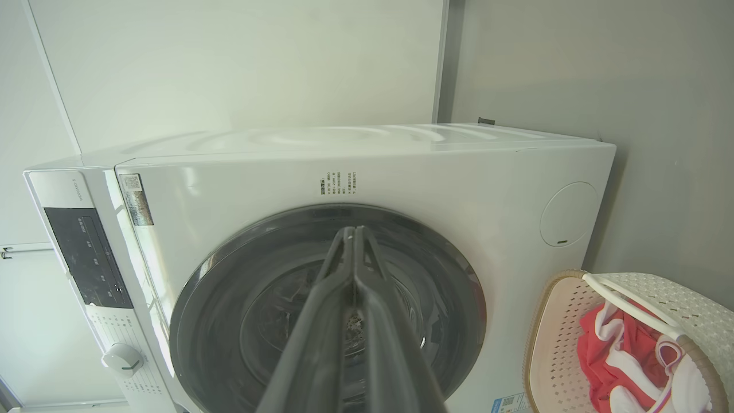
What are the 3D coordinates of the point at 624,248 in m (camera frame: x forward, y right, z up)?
(0.458, 0.425, -0.034)

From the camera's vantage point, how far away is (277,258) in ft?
1.339

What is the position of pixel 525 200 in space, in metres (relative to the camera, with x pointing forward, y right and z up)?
(0.435, 0.244, 0.043)

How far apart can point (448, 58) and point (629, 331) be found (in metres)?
0.918

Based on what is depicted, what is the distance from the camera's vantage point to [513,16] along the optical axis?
700mm

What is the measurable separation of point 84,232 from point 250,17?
2.375ft

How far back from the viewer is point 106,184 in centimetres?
37.3

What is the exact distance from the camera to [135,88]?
803mm

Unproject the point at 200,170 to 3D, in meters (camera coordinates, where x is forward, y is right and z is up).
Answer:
(0.350, -0.208, 0.072)

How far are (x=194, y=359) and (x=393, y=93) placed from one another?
0.896m

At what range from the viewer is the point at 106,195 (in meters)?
0.387

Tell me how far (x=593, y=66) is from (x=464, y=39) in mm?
540

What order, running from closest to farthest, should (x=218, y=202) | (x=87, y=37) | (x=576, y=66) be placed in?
(x=218, y=202), (x=576, y=66), (x=87, y=37)

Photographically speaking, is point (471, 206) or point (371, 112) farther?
point (371, 112)

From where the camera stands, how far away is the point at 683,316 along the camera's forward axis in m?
0.292

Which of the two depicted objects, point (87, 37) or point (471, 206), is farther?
point (87, 37)

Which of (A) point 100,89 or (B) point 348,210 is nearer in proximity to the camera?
(B) point 348,210

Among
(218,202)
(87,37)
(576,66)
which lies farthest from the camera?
(87,37)

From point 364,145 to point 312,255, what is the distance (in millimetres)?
185

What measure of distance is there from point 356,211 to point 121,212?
333 millimetres

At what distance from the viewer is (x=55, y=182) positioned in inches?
14.94

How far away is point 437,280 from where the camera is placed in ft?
1.465

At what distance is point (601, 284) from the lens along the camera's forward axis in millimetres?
348
